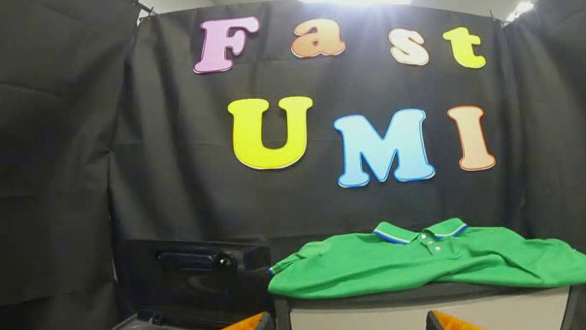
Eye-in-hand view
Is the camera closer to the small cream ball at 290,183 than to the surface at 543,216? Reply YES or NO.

not in frame

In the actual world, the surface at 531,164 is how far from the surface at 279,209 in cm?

98.1 cm

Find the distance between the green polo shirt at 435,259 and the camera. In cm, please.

37.7 cm

